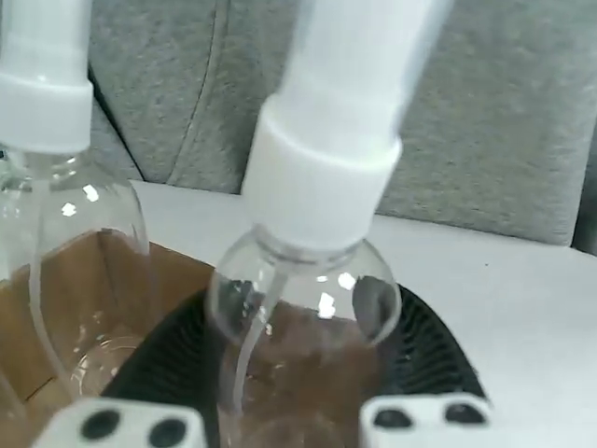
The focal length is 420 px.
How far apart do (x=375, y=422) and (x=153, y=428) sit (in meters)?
0.04

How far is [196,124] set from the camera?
0.933 feet

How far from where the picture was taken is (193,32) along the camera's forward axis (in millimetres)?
248

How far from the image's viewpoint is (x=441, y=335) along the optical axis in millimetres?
96

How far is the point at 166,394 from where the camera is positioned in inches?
3.32

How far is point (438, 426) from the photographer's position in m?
0.07

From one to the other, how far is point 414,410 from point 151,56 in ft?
0.83

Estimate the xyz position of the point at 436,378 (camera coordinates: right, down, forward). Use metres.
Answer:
(0.026, 0.031, 0.085)

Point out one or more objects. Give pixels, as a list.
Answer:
- capped bottle (303, 299)

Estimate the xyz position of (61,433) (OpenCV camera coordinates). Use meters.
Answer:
(-0.040, 0.034, 0.069)

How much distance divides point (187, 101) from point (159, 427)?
0.24m

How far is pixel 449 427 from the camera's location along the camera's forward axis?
70 mm

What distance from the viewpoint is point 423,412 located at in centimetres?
7.3

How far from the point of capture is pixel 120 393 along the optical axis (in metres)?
0.08

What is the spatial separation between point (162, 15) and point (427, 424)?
0.826 ft
